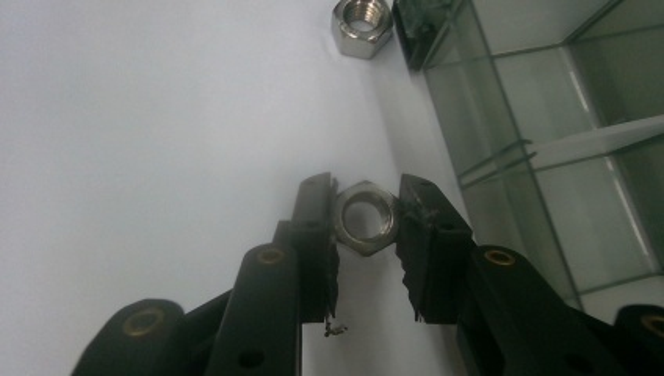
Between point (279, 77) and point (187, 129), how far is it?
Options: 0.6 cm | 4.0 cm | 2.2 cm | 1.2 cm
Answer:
4.0 cm
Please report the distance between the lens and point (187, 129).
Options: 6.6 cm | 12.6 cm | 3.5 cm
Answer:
12.6 cm
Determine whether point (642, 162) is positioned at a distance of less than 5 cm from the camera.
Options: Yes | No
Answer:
No
